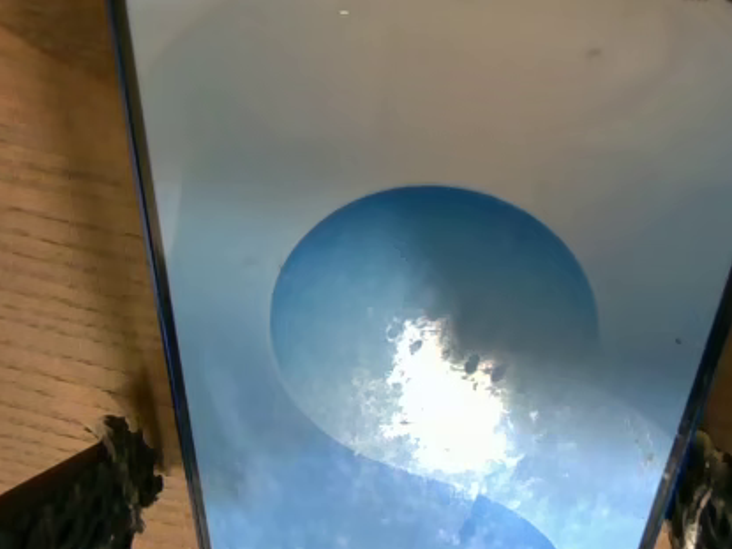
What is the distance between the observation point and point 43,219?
0.285 ft

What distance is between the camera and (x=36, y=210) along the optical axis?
0.086 m

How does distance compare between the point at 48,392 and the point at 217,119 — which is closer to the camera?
the point at 217,119

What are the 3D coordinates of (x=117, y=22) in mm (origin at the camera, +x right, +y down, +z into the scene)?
(-30, -31, 73)

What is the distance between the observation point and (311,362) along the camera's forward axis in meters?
0.089

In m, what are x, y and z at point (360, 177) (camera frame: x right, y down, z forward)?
(-0.001, -0.013, 0.075)

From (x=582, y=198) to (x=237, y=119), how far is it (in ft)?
0.149

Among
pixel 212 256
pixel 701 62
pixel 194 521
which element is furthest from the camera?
pixel 194 521

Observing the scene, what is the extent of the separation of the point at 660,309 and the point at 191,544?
96 millimetres

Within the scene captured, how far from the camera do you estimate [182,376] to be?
3.72 inches

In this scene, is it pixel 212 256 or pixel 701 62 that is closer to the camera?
pixel 701 62

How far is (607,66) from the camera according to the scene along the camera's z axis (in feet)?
0.213

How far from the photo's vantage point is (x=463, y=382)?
8.6 centimetres

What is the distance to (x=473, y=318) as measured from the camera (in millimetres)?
81

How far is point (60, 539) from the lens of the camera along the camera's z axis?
0.079m

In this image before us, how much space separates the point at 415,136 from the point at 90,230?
5.0cm

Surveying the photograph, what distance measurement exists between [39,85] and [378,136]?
0.045 m

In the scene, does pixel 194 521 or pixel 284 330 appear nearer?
pixel 284 330

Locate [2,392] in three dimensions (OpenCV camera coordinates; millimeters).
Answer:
(-62, 20, 103)

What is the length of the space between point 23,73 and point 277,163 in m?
0.035

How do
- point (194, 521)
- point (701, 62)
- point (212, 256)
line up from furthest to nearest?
point (194, 521) > point (212, 256) > point (701, 62)

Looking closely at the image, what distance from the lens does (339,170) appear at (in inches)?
2.96
